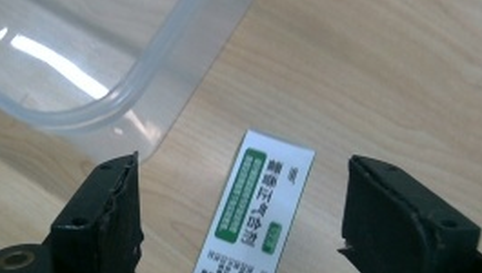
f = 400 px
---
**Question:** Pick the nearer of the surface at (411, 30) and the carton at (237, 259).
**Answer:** The carton at (237, 259) is nearer.

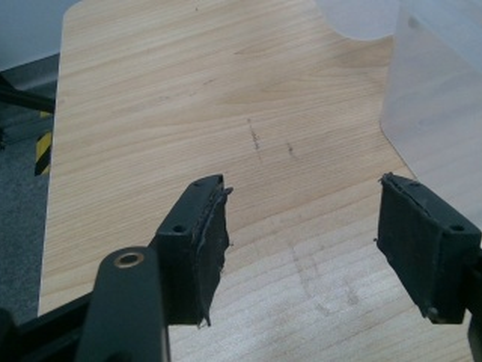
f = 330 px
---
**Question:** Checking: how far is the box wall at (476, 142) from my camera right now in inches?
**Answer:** Its depth is about 5.2 in.

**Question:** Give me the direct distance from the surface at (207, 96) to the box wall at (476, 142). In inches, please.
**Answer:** Roughly 7.5 in in a straight line.

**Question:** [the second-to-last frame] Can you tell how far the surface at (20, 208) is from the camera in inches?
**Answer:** About 9.0 in.

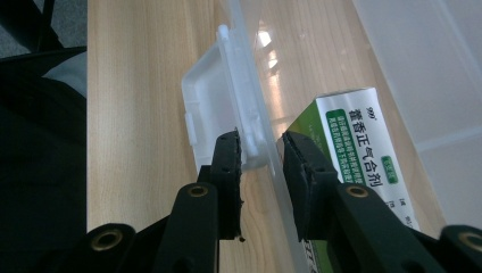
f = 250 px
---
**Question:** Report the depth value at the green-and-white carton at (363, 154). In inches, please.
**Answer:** Its depth is about 4.1 in.

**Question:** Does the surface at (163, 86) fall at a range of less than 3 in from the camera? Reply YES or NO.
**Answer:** NO

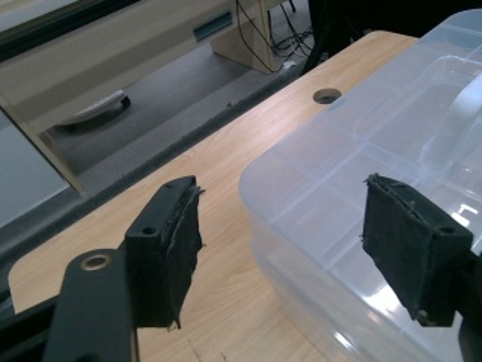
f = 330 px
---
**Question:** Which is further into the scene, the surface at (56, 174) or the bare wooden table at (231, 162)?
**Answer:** The surface at (56, 174), it's more distant.

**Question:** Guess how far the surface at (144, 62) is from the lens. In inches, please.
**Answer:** It's 55.6 in away.

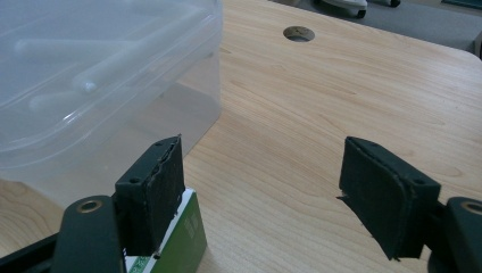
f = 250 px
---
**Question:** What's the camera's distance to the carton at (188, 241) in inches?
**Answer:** I'd say 5.1 in.

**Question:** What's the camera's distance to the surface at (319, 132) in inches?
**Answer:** 10.4 in.

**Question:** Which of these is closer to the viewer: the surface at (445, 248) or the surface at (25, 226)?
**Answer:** The surface at (445, 248) is closer to the camera.

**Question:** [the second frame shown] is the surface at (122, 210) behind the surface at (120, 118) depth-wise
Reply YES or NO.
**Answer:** NO

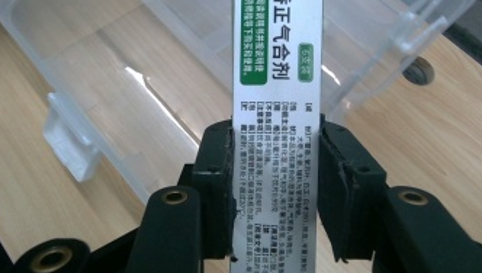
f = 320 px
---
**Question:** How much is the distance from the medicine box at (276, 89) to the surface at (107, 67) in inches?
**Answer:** They're about 14.3 in apart.

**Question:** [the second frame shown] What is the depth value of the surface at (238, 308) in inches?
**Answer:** 6.8 in.

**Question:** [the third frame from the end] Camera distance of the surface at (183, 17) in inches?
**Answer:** Approximately 56.0 in.

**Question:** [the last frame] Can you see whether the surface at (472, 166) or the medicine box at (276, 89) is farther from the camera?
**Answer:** the surface at (472, 166)

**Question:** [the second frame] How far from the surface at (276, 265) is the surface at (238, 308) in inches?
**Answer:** The distance is about 1.2 in.

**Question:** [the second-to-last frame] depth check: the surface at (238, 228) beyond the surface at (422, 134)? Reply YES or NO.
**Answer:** NO

